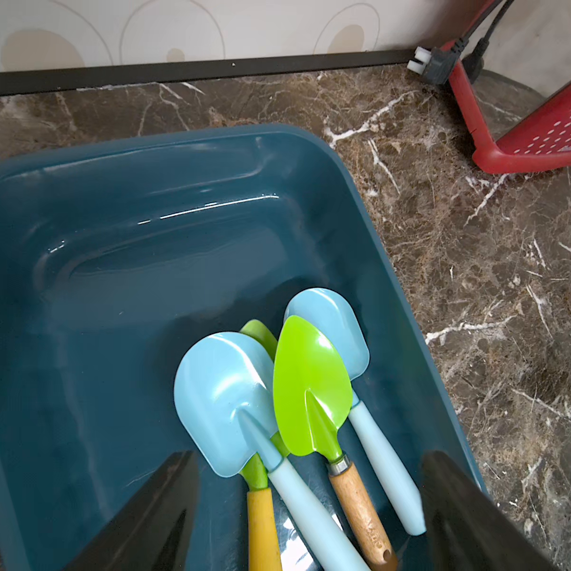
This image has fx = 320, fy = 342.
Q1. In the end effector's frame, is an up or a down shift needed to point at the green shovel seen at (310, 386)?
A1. down

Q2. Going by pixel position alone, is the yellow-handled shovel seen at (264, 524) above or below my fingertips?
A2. below

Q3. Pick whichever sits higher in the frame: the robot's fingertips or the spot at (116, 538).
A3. the robot's fingertips

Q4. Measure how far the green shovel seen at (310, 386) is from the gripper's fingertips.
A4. roughly 14.9 cm

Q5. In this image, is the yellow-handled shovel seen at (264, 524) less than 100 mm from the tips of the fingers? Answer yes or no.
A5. no

